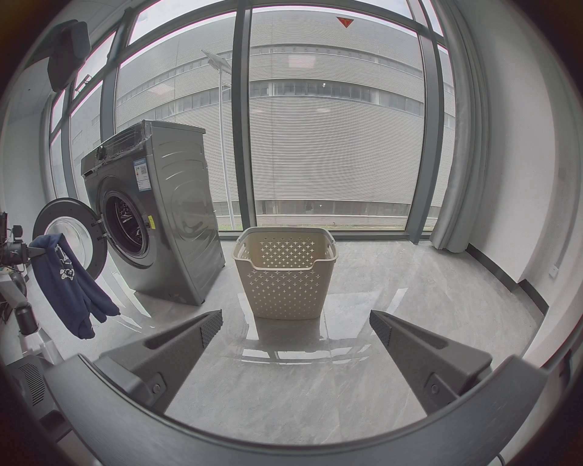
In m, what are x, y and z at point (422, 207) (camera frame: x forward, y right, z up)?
(1.113, 1.126, 0.213)

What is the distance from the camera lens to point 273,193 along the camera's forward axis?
1236 millimetres

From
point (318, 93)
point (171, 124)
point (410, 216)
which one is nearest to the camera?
point (171, 124)

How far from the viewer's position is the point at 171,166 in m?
0.481

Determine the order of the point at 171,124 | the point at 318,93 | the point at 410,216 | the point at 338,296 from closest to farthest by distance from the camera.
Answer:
the point at 171,124, the point at 338,296, the point at 318,93, the point at 410,216

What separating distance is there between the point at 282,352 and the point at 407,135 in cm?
166.9

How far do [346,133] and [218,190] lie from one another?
1.104 metres

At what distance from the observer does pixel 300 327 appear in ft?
2.055

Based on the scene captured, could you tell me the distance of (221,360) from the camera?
1.558 feet

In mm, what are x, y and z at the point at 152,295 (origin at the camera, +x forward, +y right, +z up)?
(679, -799, -360)

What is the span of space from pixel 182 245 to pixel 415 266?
1.428m

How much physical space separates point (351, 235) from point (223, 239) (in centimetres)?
112.3

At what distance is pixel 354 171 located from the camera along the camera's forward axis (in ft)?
3.770

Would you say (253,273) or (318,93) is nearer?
(253,273)

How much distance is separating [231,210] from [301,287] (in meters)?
1.001

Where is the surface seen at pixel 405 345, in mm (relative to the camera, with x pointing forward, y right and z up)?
(60, 60, -59)

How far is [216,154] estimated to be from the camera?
1072 mm

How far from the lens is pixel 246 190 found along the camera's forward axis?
1.058m

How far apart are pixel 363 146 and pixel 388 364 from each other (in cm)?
133.9

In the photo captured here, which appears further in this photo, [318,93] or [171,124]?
[318,93]

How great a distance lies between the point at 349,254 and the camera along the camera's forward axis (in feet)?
3.694

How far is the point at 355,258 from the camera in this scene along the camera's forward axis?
1083mm
